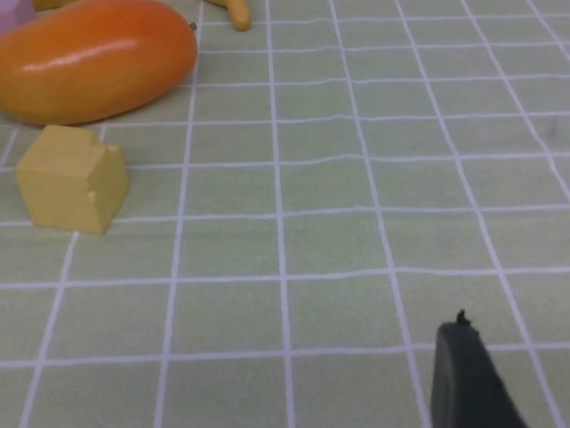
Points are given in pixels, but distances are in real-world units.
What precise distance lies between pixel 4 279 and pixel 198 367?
10.0 cm

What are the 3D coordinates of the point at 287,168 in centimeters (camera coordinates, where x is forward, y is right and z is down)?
(33.9, 0.1, -2.4)

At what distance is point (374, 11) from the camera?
461 millimetres

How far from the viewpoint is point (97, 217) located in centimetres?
29.7

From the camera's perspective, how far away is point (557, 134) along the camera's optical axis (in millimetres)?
359

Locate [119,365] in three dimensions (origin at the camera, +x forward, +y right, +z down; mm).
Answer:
(253, -65, 59)

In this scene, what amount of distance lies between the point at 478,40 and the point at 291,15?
129 millimetres

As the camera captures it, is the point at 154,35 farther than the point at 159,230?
Yes

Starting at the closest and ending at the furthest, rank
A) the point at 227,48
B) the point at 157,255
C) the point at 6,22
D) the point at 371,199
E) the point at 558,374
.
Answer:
the point at 558,374, the point at 157,255, the point at 371,199, the point at 6,22, the point at 227,48

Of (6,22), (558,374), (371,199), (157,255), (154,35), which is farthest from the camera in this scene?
(6,22)

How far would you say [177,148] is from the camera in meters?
0.352

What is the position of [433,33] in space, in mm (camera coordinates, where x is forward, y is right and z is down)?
(439, 100, -122)

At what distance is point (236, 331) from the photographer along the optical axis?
0.867 feet

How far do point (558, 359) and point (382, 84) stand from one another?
0.202 meters

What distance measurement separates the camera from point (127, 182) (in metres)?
0.321

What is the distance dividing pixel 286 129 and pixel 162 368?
0.163 m

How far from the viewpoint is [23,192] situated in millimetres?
295

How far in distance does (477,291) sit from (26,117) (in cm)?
25.1

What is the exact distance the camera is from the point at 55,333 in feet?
0.865

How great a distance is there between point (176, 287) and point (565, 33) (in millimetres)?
321

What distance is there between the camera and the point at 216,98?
386 millimetres
